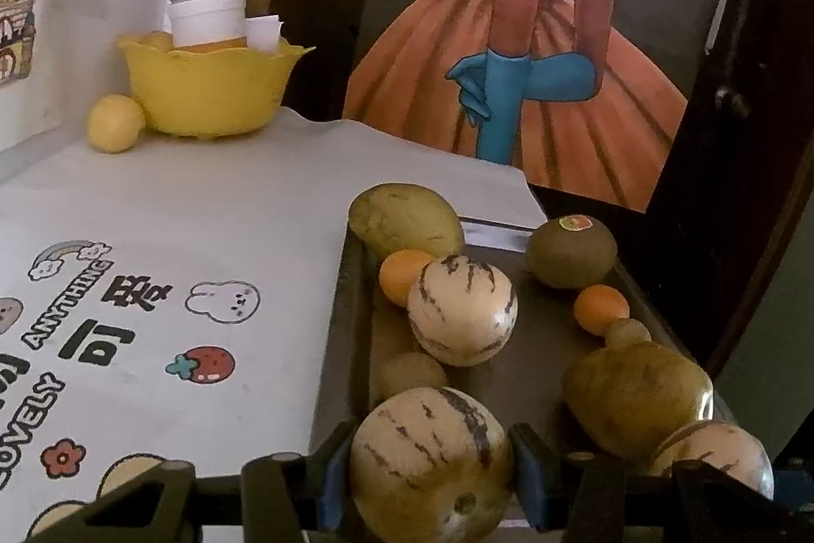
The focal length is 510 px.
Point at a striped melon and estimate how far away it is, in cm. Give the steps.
Location: (464, 308)
Endpoints: (409, 294), (512, 329)
Span in the image = √((512 - 409)² + (329 - 294)²) = 109 px
Physical span ≈ 5.0 cm
Distance from the camera = focal length × physical span / span in the image = 510 × 5.0 / 109 = 23.4 cm
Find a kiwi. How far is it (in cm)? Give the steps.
Location: (571, 252)
Endpoints: (572, 215), (572, 288)
Span in the image = 288 - 215 = 73 px
Physical span ≈ 4.8 cm
Distance from the camera = focal length × physical span / span in the image = 510 × 4.8 / 73 = 33.5 cm
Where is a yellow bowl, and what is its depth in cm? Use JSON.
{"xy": [220, 91], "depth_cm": 41.8}
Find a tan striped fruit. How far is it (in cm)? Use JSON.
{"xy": [429, 459], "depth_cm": 12.2}
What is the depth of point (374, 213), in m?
0.296
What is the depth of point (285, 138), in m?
0.513
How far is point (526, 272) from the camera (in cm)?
35.8
